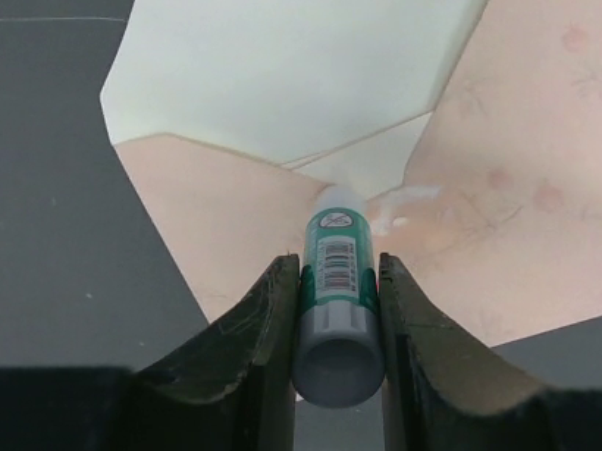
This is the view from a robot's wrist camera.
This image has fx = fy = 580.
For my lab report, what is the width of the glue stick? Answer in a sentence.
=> For the glue stick, the width is 18 mm.
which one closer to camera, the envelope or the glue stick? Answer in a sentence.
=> In the comparison between the envelope and the glue stick, the closer to the camera is the glue stick.
